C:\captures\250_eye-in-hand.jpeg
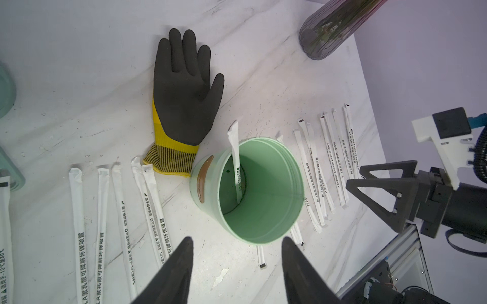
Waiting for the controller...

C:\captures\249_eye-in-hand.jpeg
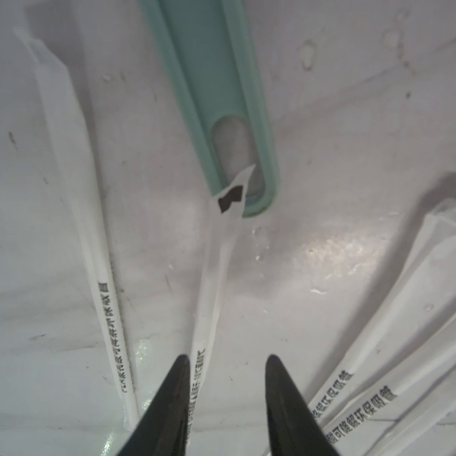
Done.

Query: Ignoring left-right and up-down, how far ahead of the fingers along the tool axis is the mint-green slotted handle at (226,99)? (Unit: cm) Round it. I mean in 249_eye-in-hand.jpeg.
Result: 1 cm
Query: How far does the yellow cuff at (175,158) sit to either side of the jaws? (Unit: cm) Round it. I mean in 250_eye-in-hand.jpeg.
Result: 10 cm left
